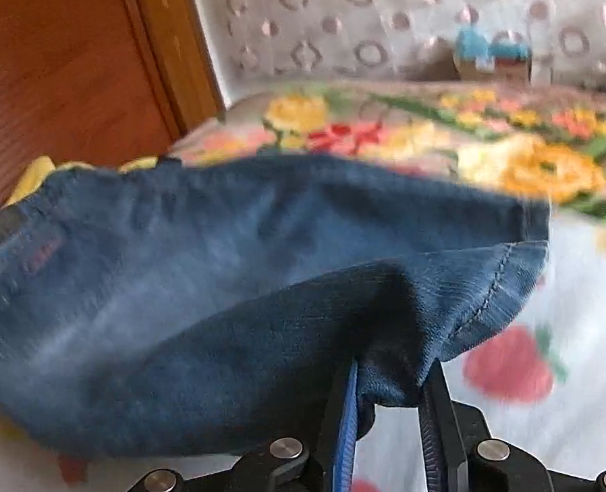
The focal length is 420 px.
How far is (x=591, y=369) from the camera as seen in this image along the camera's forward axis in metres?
0.159

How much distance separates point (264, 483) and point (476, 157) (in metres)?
0.884

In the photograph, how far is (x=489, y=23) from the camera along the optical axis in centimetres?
149.3

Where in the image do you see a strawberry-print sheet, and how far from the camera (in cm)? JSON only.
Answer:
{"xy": [566, 422], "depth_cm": 14.5}

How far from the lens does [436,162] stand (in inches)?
33.40

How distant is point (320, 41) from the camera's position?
73.22 inches

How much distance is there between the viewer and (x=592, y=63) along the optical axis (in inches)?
52.62

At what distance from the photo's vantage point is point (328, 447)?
76mm

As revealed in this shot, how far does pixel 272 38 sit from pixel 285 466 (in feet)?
7.124

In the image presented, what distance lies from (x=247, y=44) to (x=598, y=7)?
1697 mm

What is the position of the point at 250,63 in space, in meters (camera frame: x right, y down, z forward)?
(-0.318, -0.976, 2.084)

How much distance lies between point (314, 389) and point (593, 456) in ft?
0.418

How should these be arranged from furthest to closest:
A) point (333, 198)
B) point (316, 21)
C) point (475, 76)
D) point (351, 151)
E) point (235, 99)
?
point (235, 99)
point (316, 21)
point (475, 76)
point (351, 151)
point (333, 198)

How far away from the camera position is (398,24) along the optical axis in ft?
5.444

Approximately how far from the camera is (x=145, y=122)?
119.1 centimetres

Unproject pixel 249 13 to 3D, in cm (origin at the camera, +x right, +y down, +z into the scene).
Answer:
(-32.3, -117.8, 188.3)

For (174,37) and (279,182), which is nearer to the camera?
(279,182)

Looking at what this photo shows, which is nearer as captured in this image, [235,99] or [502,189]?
[502,189]
